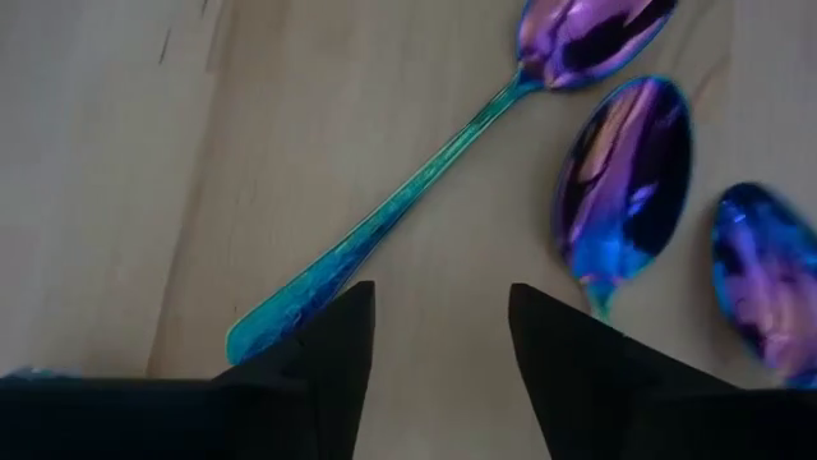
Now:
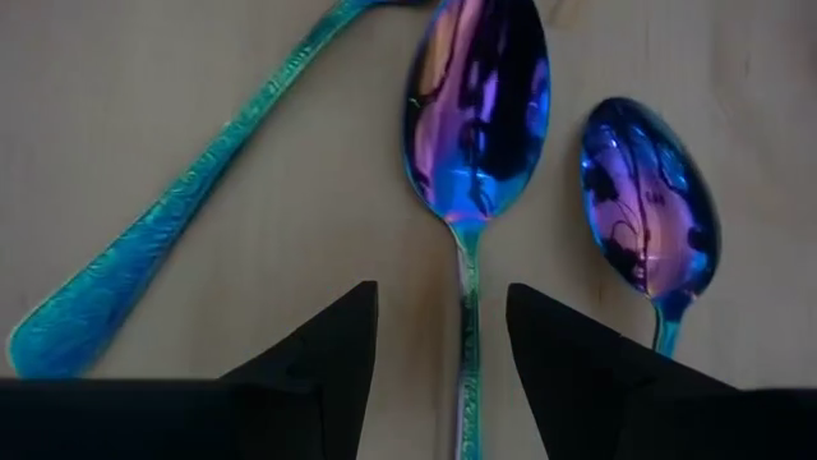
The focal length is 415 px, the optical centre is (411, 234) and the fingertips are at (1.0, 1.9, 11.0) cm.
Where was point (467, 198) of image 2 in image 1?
[608, 265]
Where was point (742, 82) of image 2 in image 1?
out of view
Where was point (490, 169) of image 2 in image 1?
[633, 241]
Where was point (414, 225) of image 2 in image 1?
[551, 282]
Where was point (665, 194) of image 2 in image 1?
[798, 277]
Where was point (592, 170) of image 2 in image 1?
[723, 245]
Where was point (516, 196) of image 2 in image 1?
[648, 263]
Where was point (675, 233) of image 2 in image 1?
[808, 315]
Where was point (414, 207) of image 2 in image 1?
[552, 267]
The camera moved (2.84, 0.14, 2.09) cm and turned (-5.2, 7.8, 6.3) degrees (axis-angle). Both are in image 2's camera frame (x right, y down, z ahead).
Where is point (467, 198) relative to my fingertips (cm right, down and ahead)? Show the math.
In image 1: (608, 265)
Lens distortion: small
Without the rotation = (608, 265) rotated by (5.2, -7.8, -6.3) degrees = (543, 209)
Parallax in x = 543 − 467 = 76 px
Pixels from centre = 543 − 411 = 132 px
Depth = (focal length × move right − pixels from centre × move ahead) / parallax = (415 × 2.84 − 132 × 2.09) / 76 = (1178.6 − 275.88) / 76 = 902.72 / 76 = 11.9 cm
Right of the camera = (x − centre x) × depth / focal length = (467 − 411) × 11.9 / 415 = 1.6 cm
Down from the camera = (y − centre y) × depth / focal length = (198 − 234) × 11.9 / 415 = -1.0 cm
Offset = (right, down, depth) − fingertips = (1.6, -1.0, 11.9) − (1.0, 1.9, 11.0) = (0.6, -2.9, 0.9) cm
Between the fingers? no
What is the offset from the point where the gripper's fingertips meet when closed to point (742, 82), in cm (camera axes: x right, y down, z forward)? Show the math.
In image 1: out of view, so can't triangulate
Estimated depth ≈ 14.7 cm
Right of the camera ≈ 11.9 cm
Down from the camera ≈ -5.5 cm
Offset = (right, down, depth) − fingertips = (11.9, -5.5, 14.7) − (1.0, 1.9, 11.0) = (10.9, -7.4, 3.7) cm
Between the fingers? no
